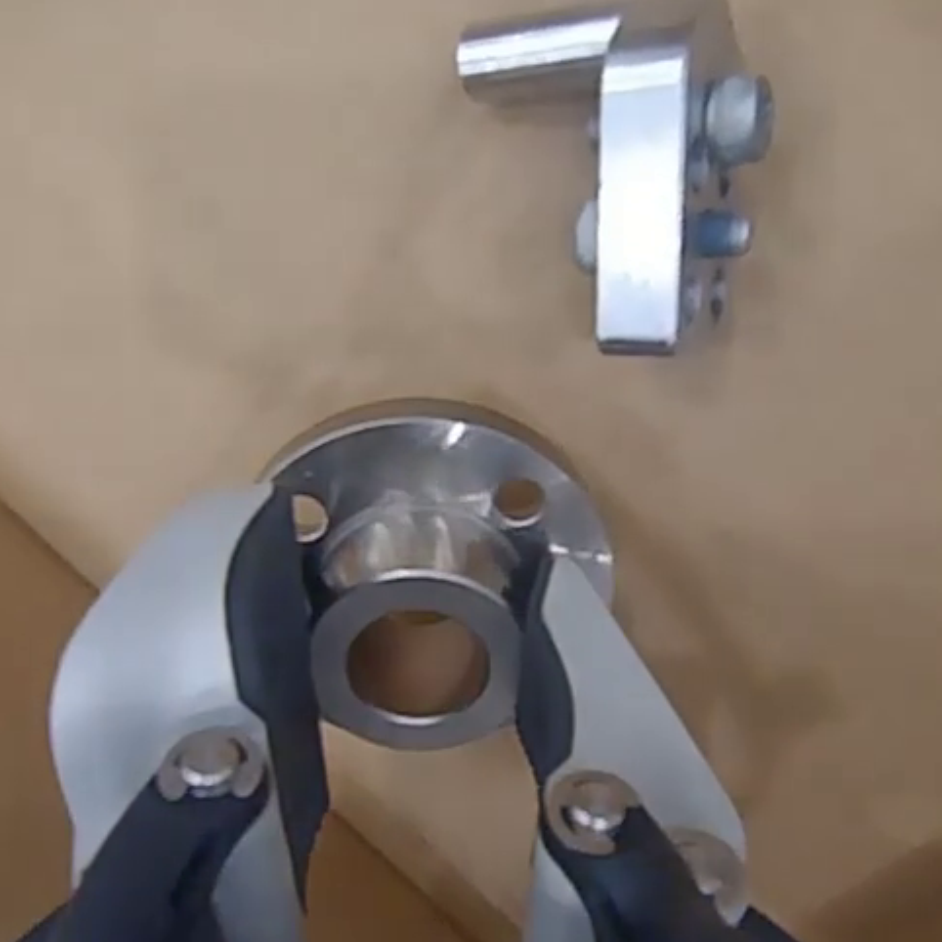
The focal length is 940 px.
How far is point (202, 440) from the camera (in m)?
0.167
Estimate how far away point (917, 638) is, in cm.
14.2
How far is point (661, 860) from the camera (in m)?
0.086
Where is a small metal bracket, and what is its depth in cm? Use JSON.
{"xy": [681, 112], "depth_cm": 11.1}
